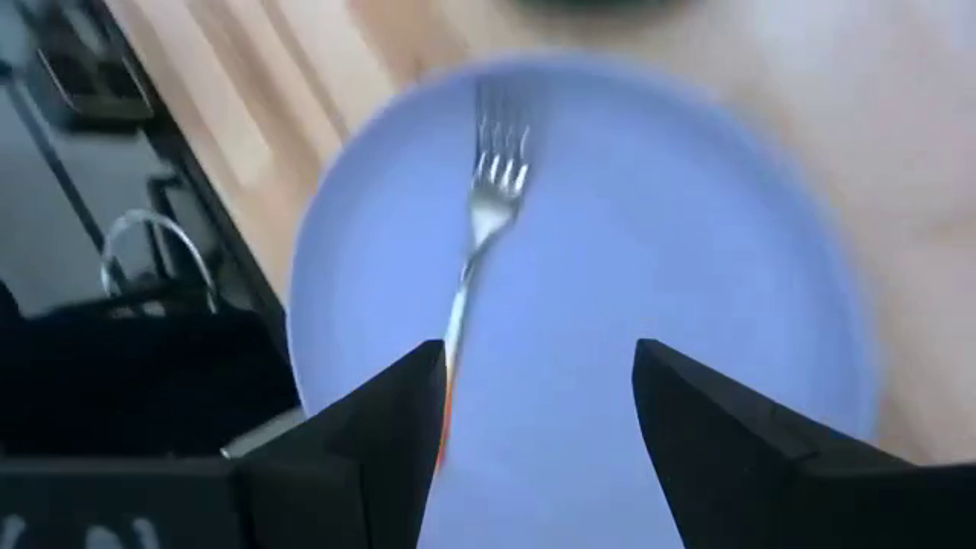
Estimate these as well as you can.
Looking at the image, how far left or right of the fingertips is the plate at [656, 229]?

5.9 centimetres right

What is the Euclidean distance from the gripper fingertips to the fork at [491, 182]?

About 14.2 centimetres

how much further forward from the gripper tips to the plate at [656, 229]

About 10.9 centimetres

